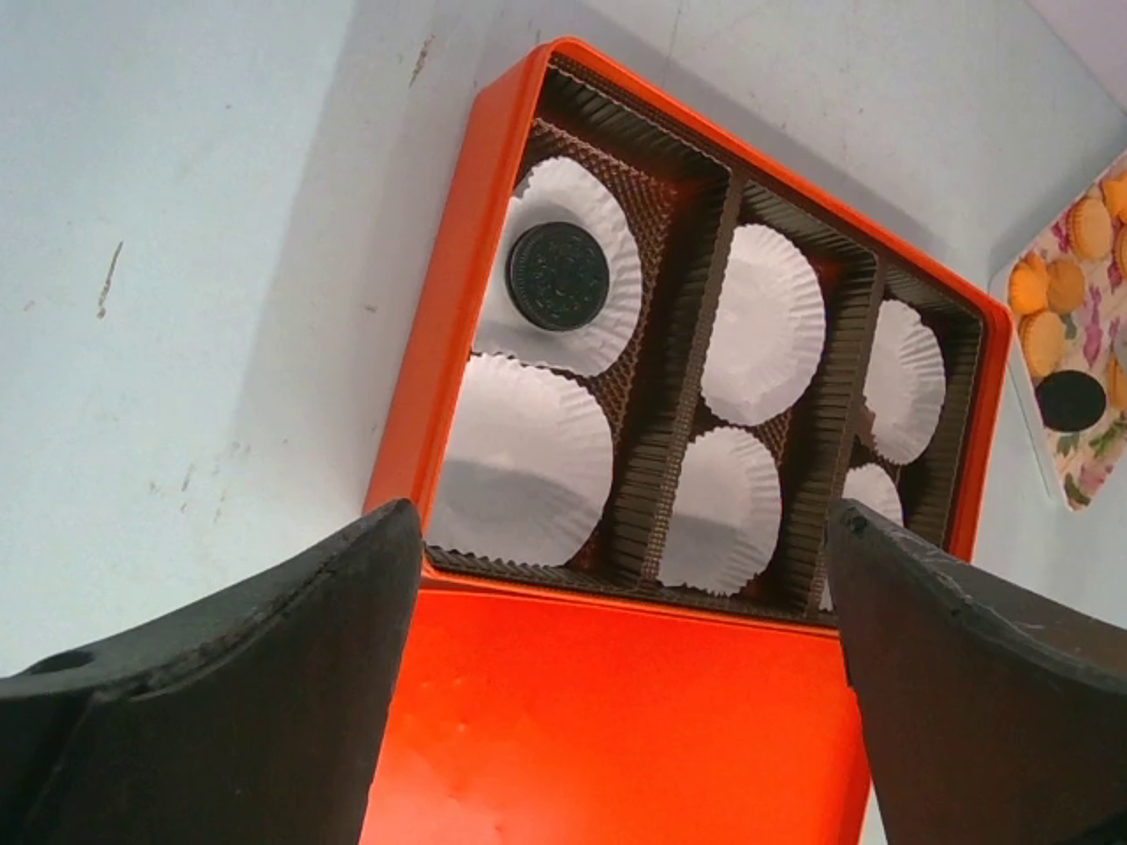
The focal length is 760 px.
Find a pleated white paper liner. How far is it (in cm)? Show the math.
Position in the image: (566, 198)
Edge pixels: (548, 364), (593, 176)
Span in the image = √((593 − 548)² + (364 − 176)²) = 193 px
Real span ≈ 8.5 cm
Depth = focal length × real span / span in the image = 760 × 8.5 / 193 = 33.5 cm
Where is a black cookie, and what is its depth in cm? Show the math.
Position in the image: (555, 263)
Edge pixels: (557, 222), (557, 330)
Span in the image = 330 − 222 = 108 px
Real span ≈ 4.5 cm
Depth = focal length × real span / span in the image = 760 × 4.5 / 108 = 31.7 cm
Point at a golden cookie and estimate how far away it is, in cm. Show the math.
Position in the image: (1089, 220)
Edge pixels: (1084, 197), (1096, 258)
Span in the image = √((1096 − 1084)² + (258 − 197)²) = 62 px
Real span ≈ 4.8 cm
Depth = focal length × real span / span in the image = 760 × 4.8 / 62 = 58.8 cm
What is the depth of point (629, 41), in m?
0.35
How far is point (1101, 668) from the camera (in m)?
0.07
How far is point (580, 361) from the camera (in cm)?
32.7
